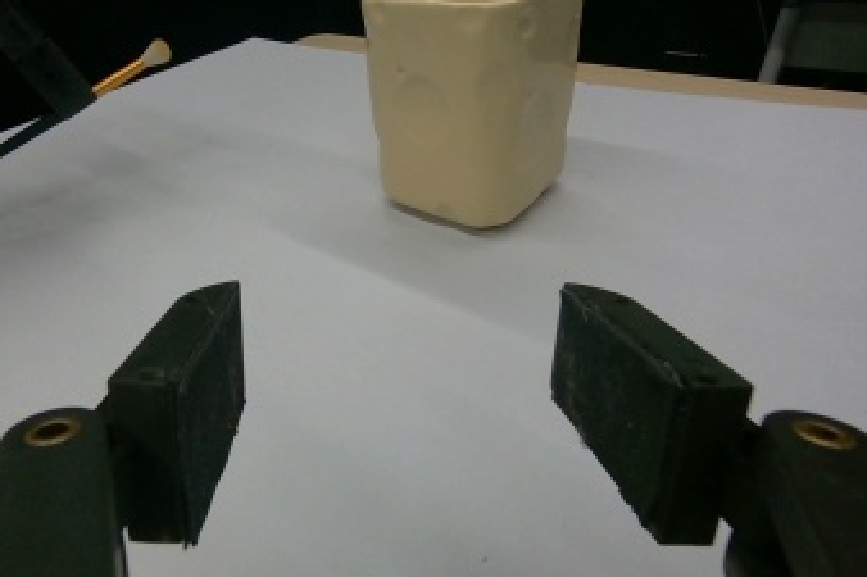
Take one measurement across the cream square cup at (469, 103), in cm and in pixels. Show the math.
True span ≈ 9.6 cm
Edges: (373, 103), (570, 103)
Span in the image = 570 - 373 = 197 px
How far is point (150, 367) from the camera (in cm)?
7.0
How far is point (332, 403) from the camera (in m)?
0.21
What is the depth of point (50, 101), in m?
0.32
